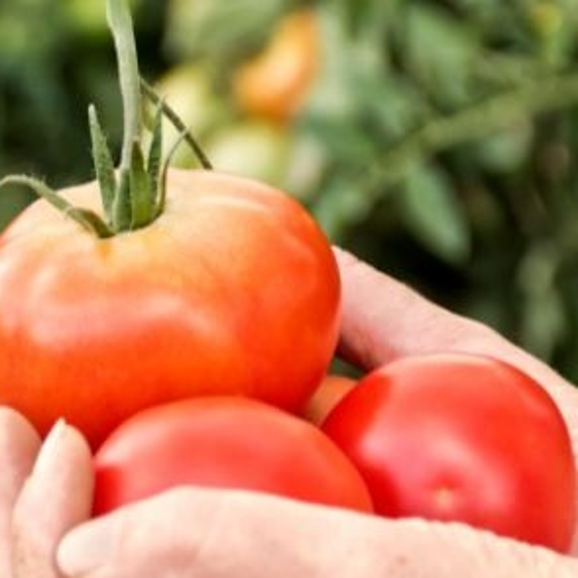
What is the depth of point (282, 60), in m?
1.089
